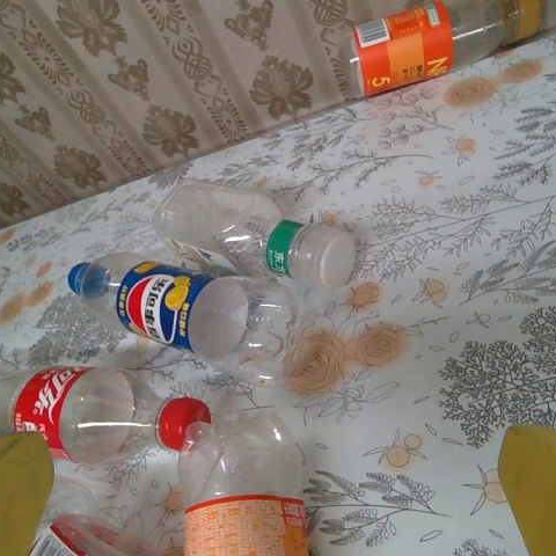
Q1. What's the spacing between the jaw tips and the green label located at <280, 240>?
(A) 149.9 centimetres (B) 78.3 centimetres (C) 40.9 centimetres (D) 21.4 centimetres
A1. D

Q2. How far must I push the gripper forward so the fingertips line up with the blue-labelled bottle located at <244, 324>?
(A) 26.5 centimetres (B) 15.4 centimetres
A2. B

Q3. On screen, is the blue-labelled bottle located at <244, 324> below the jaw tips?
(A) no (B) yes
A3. A

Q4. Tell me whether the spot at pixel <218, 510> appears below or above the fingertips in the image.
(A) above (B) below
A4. B

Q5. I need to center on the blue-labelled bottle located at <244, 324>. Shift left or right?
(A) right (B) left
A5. B

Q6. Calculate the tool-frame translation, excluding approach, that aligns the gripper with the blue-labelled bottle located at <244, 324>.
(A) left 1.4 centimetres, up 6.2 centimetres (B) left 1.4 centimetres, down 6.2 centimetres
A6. B

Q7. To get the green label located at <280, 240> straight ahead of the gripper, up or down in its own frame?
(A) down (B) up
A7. A

